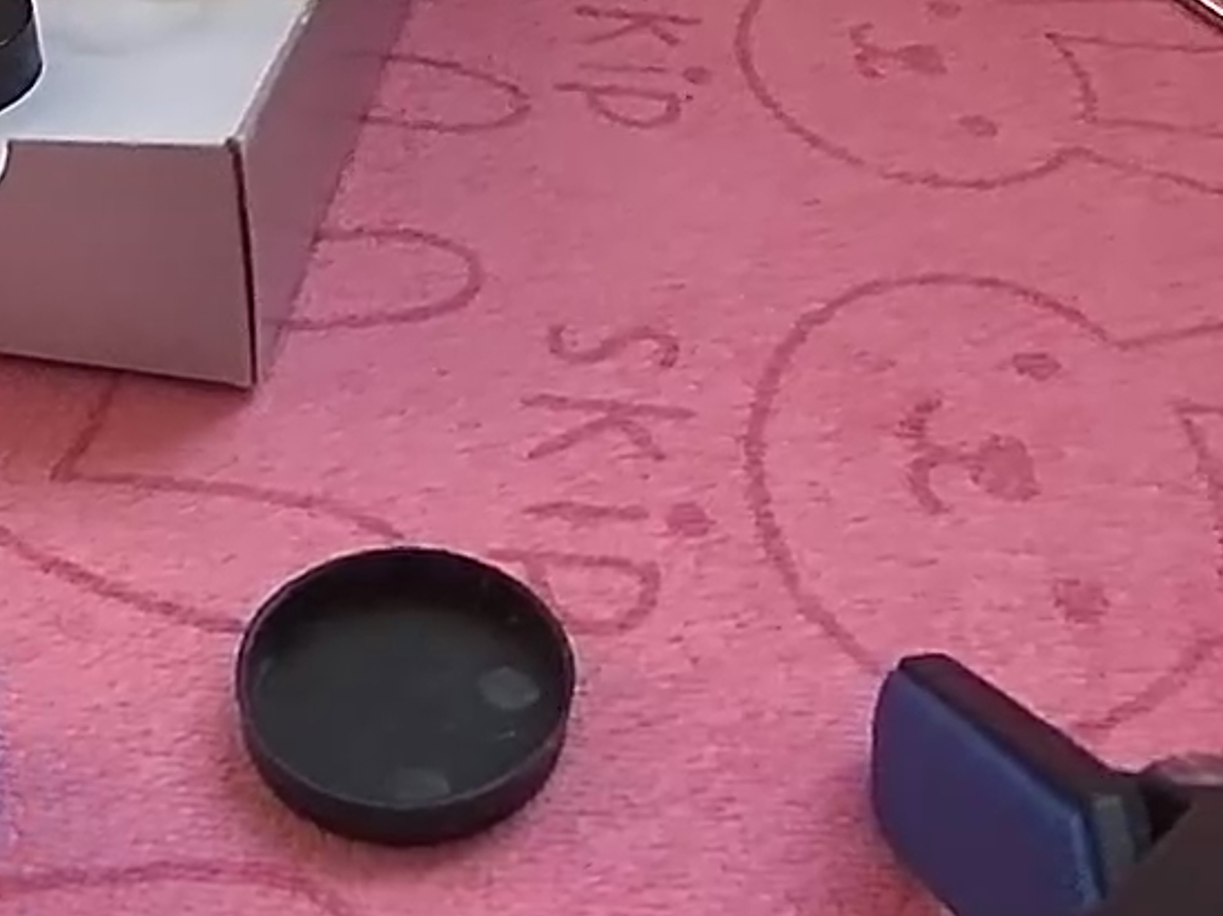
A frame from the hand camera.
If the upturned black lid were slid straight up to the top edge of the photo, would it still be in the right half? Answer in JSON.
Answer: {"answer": "no"}
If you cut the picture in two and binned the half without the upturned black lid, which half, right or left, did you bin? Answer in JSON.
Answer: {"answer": "right"}
